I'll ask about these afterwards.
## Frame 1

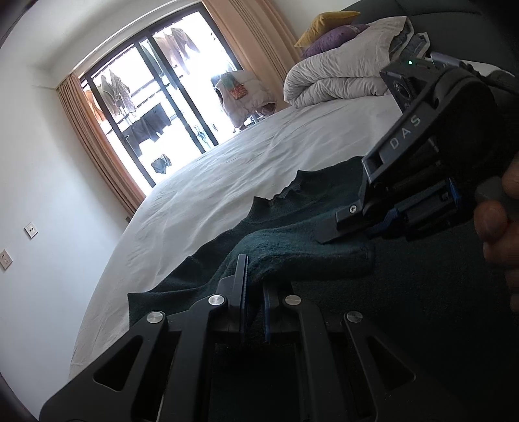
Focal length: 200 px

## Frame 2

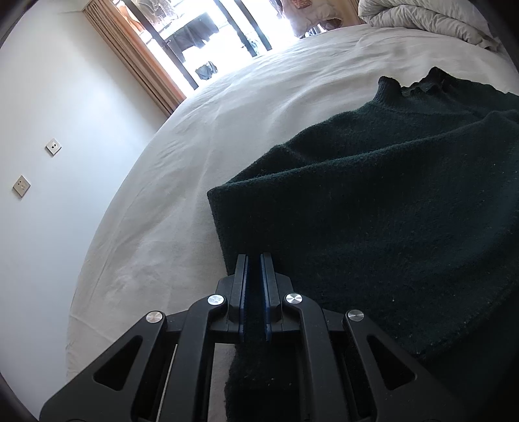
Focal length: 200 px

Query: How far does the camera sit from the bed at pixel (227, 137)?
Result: 280 millimetres.
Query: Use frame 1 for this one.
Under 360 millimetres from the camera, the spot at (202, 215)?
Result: No.
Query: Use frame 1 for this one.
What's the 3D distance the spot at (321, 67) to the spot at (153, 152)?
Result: 2295 millimetres.
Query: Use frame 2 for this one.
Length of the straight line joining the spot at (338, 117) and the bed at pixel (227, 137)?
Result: 169 millimetres.
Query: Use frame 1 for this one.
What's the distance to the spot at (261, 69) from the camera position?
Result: 1868 millimetres.
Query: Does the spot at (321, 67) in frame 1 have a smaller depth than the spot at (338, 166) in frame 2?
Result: No.
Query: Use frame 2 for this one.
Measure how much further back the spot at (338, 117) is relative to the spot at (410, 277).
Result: 85 millimetres.
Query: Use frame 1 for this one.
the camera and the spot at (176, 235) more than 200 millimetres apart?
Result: Yes.
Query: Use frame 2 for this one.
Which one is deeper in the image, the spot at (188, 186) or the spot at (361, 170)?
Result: The spot at (188, 186).
